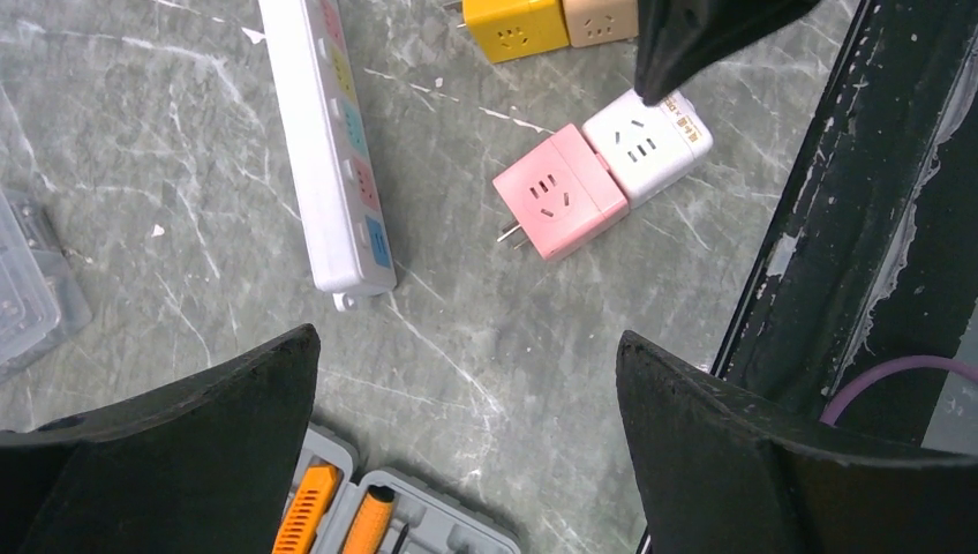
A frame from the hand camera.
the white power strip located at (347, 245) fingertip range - 6.6 in
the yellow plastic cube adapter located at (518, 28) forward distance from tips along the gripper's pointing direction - 10.0 in
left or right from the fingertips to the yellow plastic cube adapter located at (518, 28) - Right
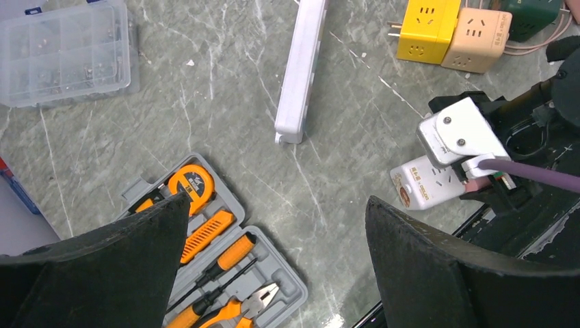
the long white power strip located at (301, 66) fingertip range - 9.4 in
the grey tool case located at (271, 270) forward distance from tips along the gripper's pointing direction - 2.3 in
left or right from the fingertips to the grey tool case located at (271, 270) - Left
